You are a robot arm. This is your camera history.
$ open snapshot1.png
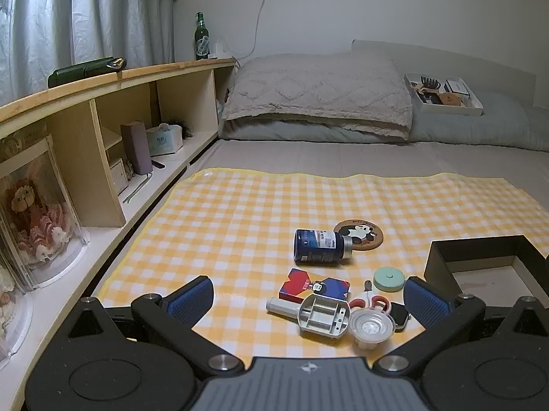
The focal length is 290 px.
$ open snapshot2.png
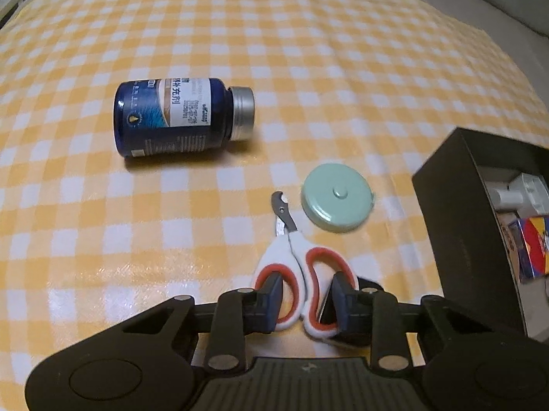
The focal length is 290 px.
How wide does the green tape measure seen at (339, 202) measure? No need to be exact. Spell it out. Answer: two inches
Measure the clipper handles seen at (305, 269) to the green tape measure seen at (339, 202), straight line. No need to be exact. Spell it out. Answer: two inches
